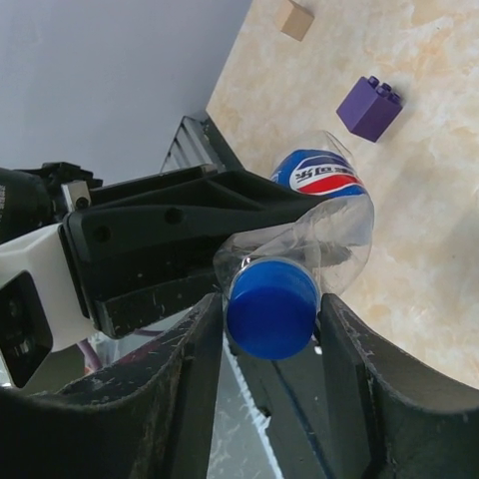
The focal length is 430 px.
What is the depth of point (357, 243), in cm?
20.8
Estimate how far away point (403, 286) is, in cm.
33.8
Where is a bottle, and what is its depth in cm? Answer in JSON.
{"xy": [284, 263], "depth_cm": 15.0}
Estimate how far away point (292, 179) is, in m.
0.249
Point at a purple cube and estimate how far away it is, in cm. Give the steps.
Location: (369, 109)
Endpoints: (350, 132), (388, 85)
Apparent span = sqrt((388 - 350)^2 + (132 - 85)^2) = 60 px
True span: about 4.8 cm
Depth = focal length * true span / apparent span = 430 * 4.8 / 60 = 34.4 cm
